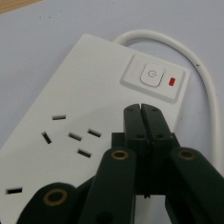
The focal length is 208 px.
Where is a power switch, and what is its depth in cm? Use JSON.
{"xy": [151, 75], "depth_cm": 13.7}
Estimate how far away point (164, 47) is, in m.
0.184
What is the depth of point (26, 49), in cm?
17.8
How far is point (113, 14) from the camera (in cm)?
20.3
